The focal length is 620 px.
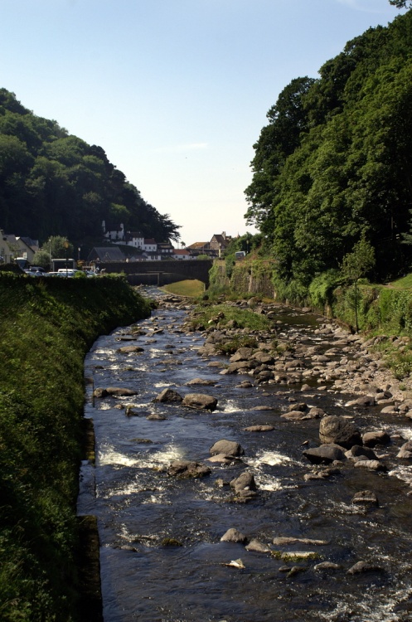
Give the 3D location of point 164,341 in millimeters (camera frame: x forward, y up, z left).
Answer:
(51062, -2508, 3435)

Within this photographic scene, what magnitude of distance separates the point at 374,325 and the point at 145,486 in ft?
106

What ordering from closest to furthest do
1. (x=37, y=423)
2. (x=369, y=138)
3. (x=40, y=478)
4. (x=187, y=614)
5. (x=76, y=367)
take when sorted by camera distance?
1. (x=187, y=614)
2. (x=40, y=478)
3. (x=37, y=423)
4. (x=76, y=367)
5. (x=369, y=138)

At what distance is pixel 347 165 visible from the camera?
5825 centimetres

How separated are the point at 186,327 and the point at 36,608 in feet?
168

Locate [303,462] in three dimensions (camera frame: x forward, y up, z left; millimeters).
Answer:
(20172, -4953, -3203)

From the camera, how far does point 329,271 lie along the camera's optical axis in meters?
63.9

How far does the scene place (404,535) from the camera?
589 inches

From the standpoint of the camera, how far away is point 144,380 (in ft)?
111

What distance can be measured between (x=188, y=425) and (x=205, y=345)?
2159 cm

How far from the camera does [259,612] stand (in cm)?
1186

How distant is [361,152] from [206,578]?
5061 centimetres

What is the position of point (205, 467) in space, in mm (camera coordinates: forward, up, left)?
(19266, -4886, 26)

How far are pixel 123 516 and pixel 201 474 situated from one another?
139 inches

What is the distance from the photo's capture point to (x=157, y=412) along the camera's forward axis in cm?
2662

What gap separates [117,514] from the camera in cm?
1598

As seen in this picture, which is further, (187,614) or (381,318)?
(381,318)

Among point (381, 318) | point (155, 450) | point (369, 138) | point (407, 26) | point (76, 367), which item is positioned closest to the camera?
point (155, 450)

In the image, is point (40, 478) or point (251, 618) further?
point (40, 478)

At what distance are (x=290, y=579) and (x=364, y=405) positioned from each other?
1506 centimetres

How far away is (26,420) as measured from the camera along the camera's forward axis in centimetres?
1727

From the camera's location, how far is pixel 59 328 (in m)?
39.5

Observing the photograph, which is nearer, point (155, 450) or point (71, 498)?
point (71, 498)
